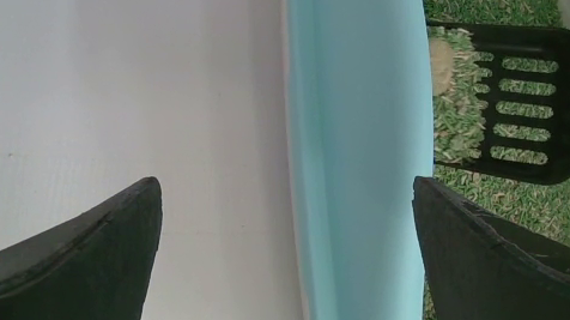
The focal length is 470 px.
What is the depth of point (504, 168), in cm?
29.1
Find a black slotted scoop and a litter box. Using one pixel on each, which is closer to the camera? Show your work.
Black slotted scoop: at (549, 124), depth: about 28.2 cm
Litter box: at (357, 76), depth: about 22.9 cm
Compare the depths: 22.9 < 28.2
Closer: litter box
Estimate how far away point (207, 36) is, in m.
0.338
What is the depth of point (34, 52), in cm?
29.8
